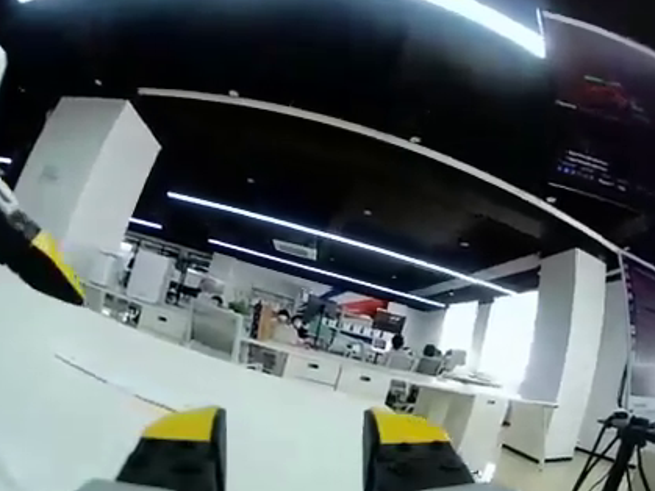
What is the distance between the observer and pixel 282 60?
238.6 cm

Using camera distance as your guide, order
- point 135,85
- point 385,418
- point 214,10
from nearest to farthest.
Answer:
point 385,418
point 214,10
point 135,85

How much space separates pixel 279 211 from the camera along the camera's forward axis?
4.730 metres

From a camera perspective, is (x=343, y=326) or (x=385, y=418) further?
(x=343, y=326)

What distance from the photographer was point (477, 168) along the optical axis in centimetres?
295.8

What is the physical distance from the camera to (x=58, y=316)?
2.188 feet

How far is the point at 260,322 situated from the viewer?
2.428m

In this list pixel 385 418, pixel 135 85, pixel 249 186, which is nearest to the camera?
pixel 385 418

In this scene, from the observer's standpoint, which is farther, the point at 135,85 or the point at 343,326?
the point at 343,326

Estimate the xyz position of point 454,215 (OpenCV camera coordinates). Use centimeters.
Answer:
(155.8, -38.7, 383.3)

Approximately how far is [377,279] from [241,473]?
15.367ft

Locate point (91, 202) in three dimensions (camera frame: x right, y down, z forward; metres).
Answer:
(-2.287, -0.468, 2.604)

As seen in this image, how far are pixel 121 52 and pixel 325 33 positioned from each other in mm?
1946

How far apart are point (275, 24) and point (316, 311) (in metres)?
3.531

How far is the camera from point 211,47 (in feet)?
7.535

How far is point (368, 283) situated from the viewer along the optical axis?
4839 millimetres

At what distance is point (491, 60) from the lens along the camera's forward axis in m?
1.916

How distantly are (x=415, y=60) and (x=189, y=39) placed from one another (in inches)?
71.78

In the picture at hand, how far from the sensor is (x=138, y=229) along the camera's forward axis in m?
4.575

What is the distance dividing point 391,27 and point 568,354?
373.1 centimetres

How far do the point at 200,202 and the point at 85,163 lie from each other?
2.182 meters

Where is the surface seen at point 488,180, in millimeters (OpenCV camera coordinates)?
(1600, -656, 2949)

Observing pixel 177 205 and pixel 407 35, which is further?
pixel 177 205
